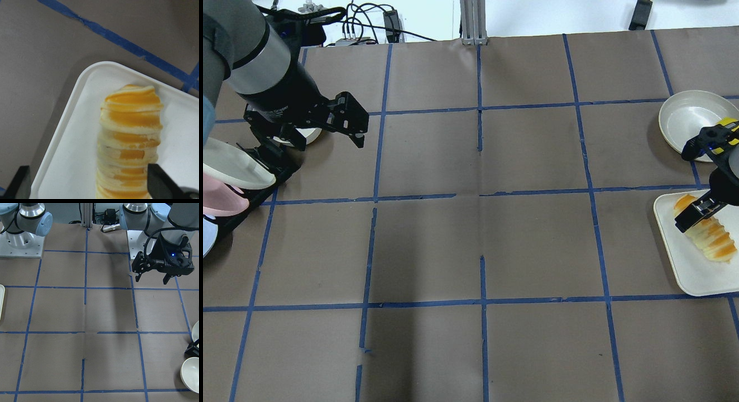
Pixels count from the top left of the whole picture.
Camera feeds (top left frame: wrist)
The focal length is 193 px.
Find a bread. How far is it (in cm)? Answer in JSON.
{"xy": [130, 136], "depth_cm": 19.0}
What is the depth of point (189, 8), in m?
0.205
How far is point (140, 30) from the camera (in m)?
0.211
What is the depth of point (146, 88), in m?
0.196
